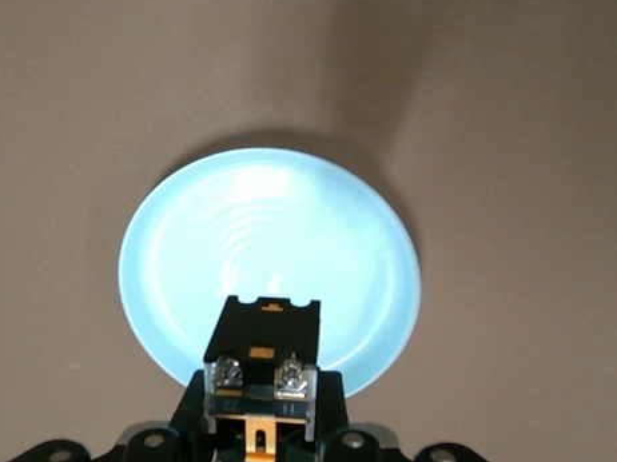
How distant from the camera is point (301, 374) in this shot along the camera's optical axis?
133 mm

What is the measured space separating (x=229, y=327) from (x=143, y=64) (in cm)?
19.5

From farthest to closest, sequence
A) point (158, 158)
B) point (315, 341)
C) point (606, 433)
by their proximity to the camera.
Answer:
point (606, 433)
point (158, 158)
point (315, 341)

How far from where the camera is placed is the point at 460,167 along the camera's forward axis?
299 mm

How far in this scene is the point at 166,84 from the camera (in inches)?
11.32

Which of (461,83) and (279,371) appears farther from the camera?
(461,83)

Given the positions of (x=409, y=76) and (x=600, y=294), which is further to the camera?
(x=600, y=294)

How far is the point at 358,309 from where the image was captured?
1.087ft

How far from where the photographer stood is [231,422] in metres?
0.134

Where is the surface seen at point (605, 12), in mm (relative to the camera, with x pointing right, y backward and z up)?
(152, -265, 112)

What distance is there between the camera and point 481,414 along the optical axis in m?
0.367

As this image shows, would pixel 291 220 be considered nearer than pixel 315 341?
No

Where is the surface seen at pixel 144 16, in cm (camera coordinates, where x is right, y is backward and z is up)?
(-8.8, -27.4, 11.6)

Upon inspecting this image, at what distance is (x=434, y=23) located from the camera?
10.63 inches

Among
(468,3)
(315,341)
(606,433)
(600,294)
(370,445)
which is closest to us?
(370,445)

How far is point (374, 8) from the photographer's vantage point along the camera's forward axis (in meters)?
0.269

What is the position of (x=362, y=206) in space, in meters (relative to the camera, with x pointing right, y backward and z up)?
(0.031, -0.299, 0.014)

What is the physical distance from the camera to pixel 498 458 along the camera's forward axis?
38.2cm

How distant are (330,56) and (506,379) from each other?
0.243 metres

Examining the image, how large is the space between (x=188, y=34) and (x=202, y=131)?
53 millimetres

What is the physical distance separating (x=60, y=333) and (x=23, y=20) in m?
0.203

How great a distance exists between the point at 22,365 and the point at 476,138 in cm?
34.5

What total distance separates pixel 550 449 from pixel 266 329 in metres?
0.323
